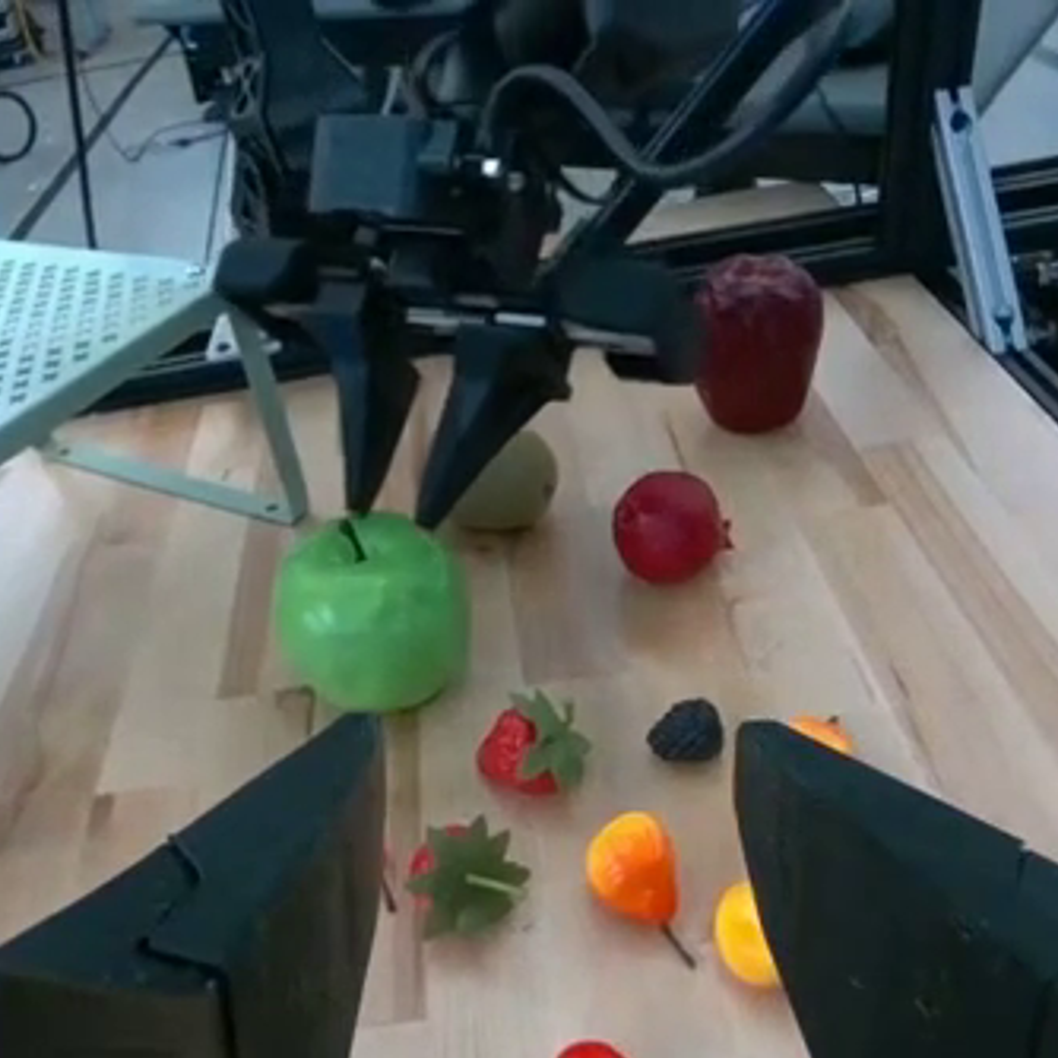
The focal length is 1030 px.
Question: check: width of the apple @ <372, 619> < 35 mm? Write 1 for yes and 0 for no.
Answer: 0

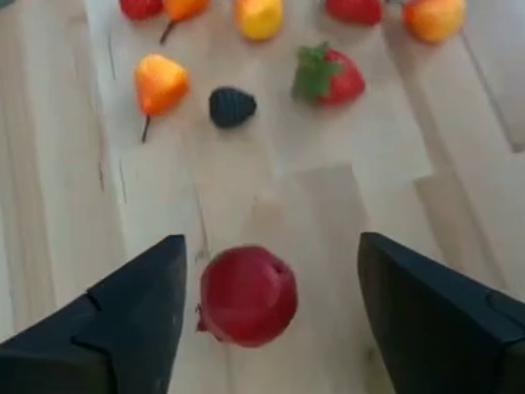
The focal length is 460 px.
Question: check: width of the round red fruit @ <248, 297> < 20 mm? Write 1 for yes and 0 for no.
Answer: 0

